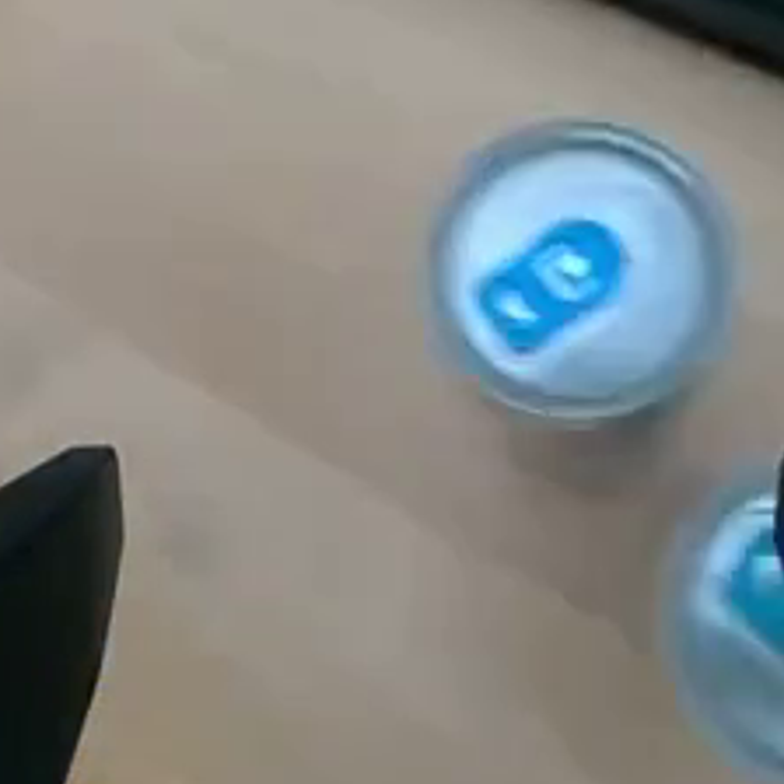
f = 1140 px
Find the depth of the can at (586, 239). [millimetres] -> Approximately 187 mm
How broad is the can at (586, 239)? [millimetres] -> Approximately 49 mm
